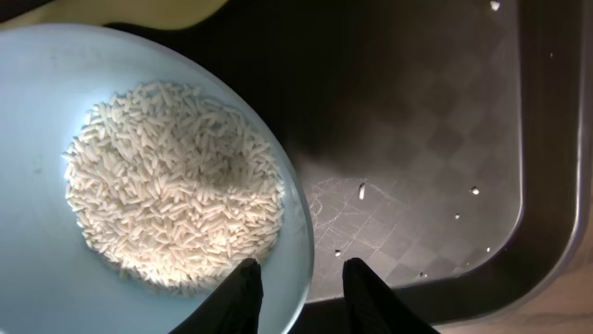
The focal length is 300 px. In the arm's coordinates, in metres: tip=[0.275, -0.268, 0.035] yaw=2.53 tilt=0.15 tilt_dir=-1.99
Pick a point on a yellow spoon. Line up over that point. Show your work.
Yellow spoon: pixel (159, 14)
Spot straight below the gripper: (296, 268)
Gap right in the picture: about -0.047 m
Gap up in the picture: about 0.079 m
Picture right, in the arm's axes = (cos(yaw), sin(yaw)) = (cos(2.53), sin(2.53)) = (-0.819, 0.574)
Picture up, in the arm's axes = (-sin(yaw), cos(yaw)) = (-0.574, -0.819)
Move = gap right * picture right + gap up * picture up = -0.047 * (-0.819, 0.574) + 0.079 * (-0.574, -0.819) = (-0.007, -0.092) m
Goal = tip + move = (0.275, -0.268) + (-0.007, -0.092) = (0.268, -0.360) m
Length of the move = sqrt((-0.007)^2 + (-0.092)^2) = 0.092 m
Lined up already (within 0.02 m)? 0.092 >= 0.02, so no
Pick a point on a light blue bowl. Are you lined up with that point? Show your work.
Light blue bowl: pixel (69, 63)
Spot straight below the gripper: (296, 268)
Gap right in the picture: about -0.072 m
Gap up in the picture: about 0.063 m
Picture right, in the arm's axes = (cos(yaw), sin(yaw)) = (cos(2.53), sin(2.53)) = (-0.819, 0.574)
Picture up, in the arm's axes = (-sin(yaw), cos(yaw)) = (-0.574, -0.819)
Move = gap right * picture right + gap up * picture up = -0.072 * (-0.819, 0.574) + 0.063 * (-0.574, -0.819) = (0.023, -0.093) m
Goal = tip + move = (0.275, -0.268) + (0.023, -0.093) = (0.298, -0.361) m
Length of the move = sqrt(0.023^2 + (-0.093)^2) = 0.096 m
Lined up (within 0.02 m)? 0.096 >= 0.02, so no
